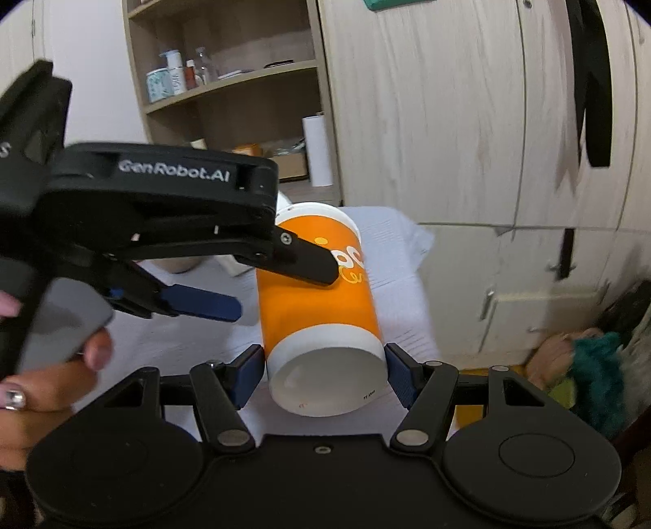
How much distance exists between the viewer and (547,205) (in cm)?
52.9

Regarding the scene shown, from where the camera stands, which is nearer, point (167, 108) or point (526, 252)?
point (526, 252)

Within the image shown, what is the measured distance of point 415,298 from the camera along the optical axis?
9.78 inches

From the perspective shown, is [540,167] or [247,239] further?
[540,167]

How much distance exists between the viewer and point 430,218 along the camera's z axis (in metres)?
0.610

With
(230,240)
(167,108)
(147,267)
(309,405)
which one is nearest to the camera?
(230,240)

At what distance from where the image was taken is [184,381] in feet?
0.285

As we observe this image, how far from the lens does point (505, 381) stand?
7.7 cm

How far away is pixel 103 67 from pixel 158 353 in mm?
1207

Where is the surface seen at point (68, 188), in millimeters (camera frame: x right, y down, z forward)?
(-71, -27, 61)

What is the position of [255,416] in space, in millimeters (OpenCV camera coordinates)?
(-41, 84, 175)

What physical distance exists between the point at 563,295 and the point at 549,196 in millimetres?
325

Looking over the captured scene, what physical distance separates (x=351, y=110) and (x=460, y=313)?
57.2 centimetres

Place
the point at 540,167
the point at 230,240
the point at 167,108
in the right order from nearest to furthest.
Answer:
the point at 230,240, the point at 540,167, the point at 167,108

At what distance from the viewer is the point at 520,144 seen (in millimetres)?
468

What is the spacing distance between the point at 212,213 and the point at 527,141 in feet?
2.098

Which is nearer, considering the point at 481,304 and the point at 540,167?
the point at 540,167

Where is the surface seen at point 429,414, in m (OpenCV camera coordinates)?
(0.026, 0.032, 0.065)

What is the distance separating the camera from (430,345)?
207 millimetres

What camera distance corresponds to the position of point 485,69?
1.301ft

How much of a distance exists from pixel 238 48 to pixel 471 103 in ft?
2.300

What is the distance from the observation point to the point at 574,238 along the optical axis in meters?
0.558

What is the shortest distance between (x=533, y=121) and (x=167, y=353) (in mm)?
700
